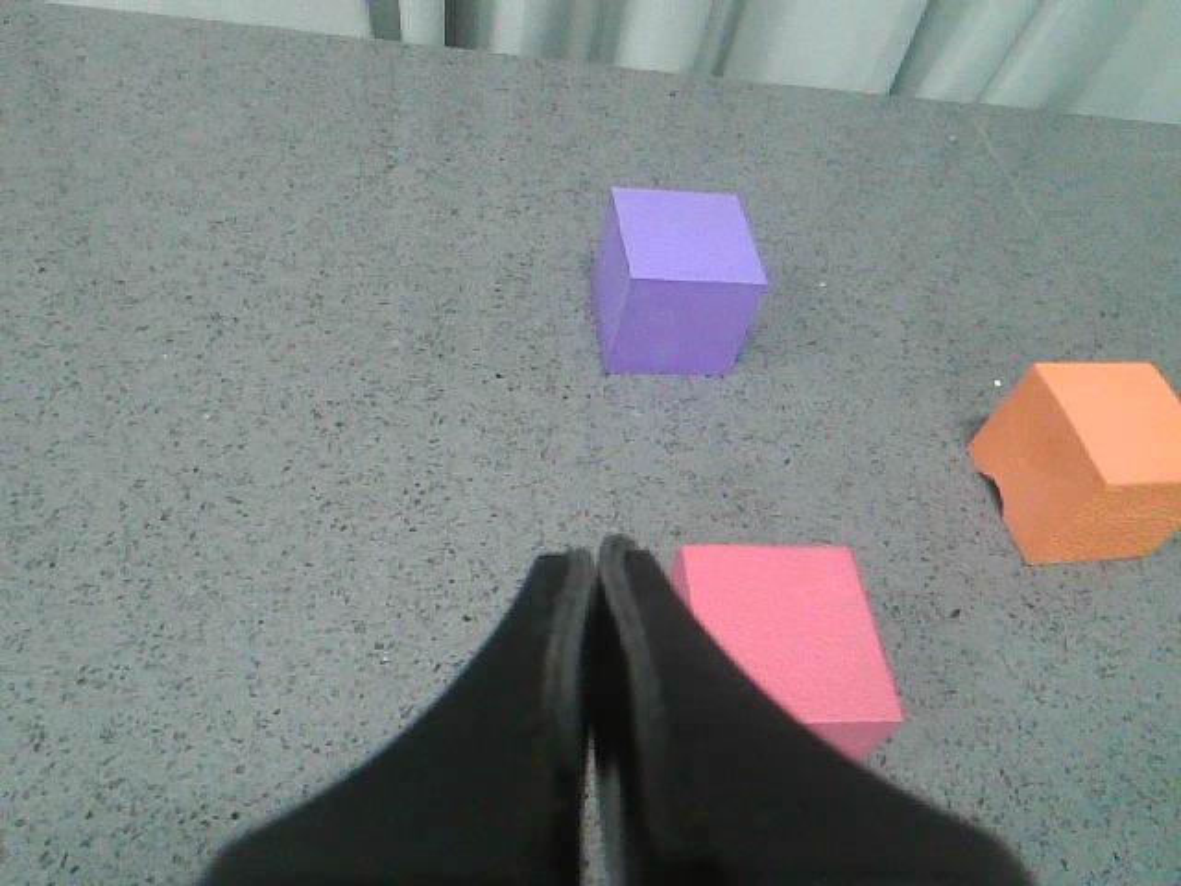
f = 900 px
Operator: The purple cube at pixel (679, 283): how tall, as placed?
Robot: It's 60 mm tall.
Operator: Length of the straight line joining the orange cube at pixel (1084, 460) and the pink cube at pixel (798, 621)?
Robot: approx 152 mm
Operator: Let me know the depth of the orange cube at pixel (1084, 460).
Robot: Roughly 354 mm from the viewpoint.
